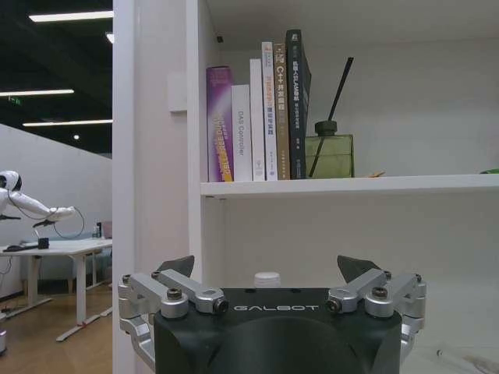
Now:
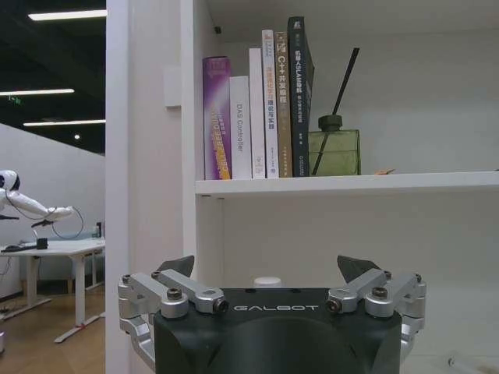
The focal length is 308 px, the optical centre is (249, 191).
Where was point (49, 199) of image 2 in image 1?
[50, 199]
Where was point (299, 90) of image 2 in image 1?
[296, 98]
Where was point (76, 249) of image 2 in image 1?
[76, 249]
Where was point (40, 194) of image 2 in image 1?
[40, 194]
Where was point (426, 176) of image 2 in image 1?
[413, 179]
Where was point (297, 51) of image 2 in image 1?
[294, 62]
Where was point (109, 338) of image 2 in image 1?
[116, 332]
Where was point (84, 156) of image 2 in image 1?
[84, 156]
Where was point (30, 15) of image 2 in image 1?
[30, 17]
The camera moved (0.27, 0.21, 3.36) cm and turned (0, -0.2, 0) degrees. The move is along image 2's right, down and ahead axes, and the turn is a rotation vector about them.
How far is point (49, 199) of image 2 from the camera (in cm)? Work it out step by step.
Same point in image 1: (50, 199)
Lens distortion: small
With the camera's turn undone = (50, 199) rotated by (0, 0.2, 0) degrees = (52, 199)
Parallax in x = 52 - 49 = 3 px, too small to triangulate
Depth by eye ~ 418.9 cm
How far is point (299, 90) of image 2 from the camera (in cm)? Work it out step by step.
Same point in image 1: (296, 98)
Lens distortion: small
With the camera's turn undone = (296, 98) rotated by (0, 0.2, 0) degrees = (297, 98)
Parallax in y = 98 - 90 = 8 px, too small to triangulate
Depth by eye ~ 46.9 cm
